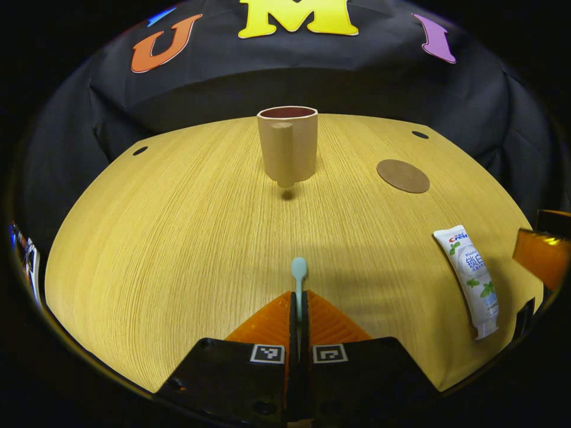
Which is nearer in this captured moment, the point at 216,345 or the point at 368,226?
the point at 216,345

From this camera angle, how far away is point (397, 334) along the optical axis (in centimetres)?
11.1

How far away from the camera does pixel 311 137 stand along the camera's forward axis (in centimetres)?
22.3

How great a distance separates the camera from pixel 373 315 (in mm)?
129

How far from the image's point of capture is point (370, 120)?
1.438 ft

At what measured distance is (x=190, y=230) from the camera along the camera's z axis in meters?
0.206

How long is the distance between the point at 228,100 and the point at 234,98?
0.055ft

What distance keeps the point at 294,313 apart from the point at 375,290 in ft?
0.273

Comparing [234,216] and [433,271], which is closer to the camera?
[433,271]

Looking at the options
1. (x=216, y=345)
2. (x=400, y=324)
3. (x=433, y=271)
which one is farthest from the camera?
(x=433, y=271)

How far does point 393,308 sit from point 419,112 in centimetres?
67.4

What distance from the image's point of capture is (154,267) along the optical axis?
0.172m

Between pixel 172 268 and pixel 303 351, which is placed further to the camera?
pixel 172 268

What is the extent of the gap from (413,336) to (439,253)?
0.111 m

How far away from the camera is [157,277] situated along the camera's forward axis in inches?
6.45

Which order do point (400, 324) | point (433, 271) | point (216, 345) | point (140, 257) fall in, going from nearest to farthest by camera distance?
point (216, 345) < point (400, 324) < point (433, 271) < point (140, 257)

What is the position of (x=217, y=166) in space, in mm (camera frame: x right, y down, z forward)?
(-114, -90, 296)

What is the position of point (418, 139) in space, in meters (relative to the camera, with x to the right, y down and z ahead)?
(0.333, -0.221, 0.362)

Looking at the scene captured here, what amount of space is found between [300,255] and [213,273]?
0.087 m

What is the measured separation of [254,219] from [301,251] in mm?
70

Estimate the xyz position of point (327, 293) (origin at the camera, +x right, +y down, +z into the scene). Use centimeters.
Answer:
(3.5, 7.9, 14.9)

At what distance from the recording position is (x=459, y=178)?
25.2 cm

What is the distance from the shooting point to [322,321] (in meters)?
0.097
